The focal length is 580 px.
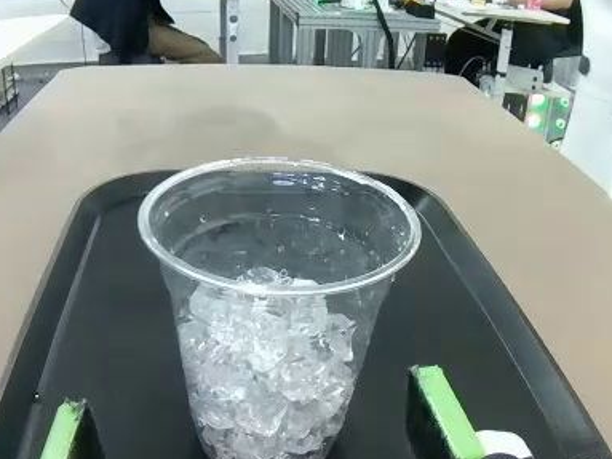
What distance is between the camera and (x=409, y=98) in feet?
2.370

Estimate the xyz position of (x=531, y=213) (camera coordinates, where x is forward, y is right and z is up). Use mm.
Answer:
(458, 189, 14)

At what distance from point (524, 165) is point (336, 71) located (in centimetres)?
35.6

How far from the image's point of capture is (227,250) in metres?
0.227

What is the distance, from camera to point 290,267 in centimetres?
23.8

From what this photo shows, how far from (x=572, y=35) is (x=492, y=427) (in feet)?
10.359

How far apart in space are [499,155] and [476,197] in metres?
0.116

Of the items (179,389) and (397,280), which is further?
(397,280)

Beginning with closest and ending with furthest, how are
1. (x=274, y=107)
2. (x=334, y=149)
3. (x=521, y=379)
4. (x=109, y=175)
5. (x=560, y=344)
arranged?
(x=521, y=379) < (x=560, y=344) < (x=109, y=175) < (x=334, y=149) < (x=274, y=107)

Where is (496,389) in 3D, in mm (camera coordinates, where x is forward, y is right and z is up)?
(279, 99, -81)

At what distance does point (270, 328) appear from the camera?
0.165 metres

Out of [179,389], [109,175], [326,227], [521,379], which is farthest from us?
[109,175]

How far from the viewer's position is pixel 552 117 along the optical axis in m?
2.855

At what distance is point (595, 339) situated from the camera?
321mm

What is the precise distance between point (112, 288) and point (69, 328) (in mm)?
41

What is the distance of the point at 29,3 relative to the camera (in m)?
3.232

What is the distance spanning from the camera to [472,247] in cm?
36.6

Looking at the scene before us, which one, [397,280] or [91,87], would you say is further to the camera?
[91,87]

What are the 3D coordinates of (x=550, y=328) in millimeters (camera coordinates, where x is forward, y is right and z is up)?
(327, 150, -59)

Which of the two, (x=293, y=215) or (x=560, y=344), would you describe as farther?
(x=560, y=344)

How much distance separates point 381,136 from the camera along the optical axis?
58.5cm

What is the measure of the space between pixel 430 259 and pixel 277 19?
9.337 ft

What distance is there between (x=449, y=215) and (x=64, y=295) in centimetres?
26.1
